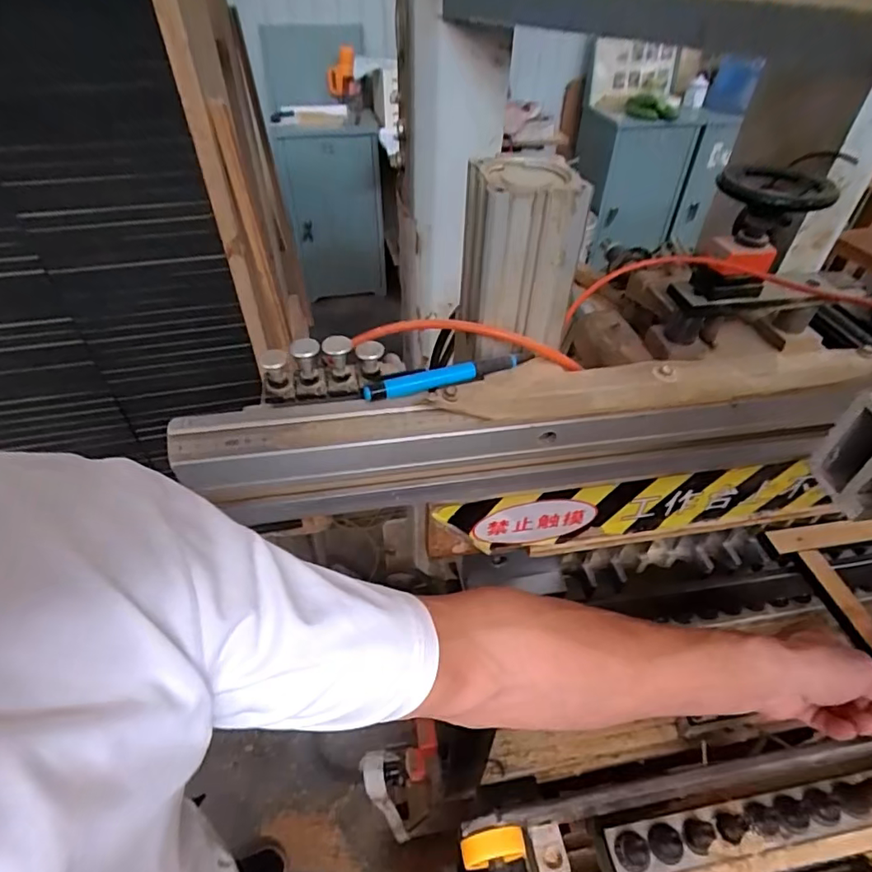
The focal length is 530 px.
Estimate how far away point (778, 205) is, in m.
0.566
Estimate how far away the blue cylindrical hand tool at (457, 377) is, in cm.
37.0
